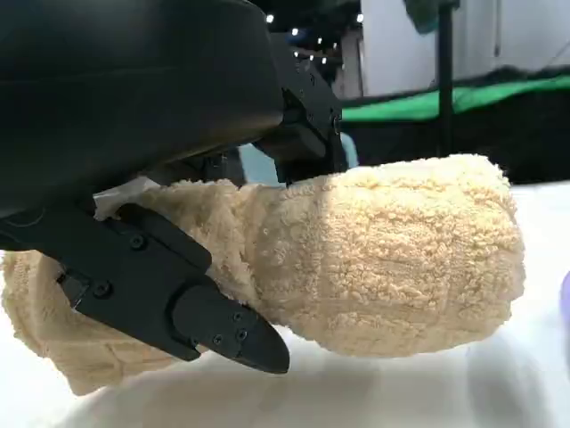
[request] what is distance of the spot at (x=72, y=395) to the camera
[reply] Roughly 16.8 cm from the viewpoint.
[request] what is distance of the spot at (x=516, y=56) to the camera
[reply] Roughly 127.8 cm from the viewpoint.
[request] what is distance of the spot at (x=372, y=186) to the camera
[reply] Roughly 11.1 cm from the viewpoint.
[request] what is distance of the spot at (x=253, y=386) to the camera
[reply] Roughly 15.4 cm from the viewpoint.
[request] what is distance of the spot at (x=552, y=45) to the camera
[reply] Roughly 121.0 cm from the viewpoint.
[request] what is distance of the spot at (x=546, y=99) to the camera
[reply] Roughly 59.9 cm from the viewpoint.
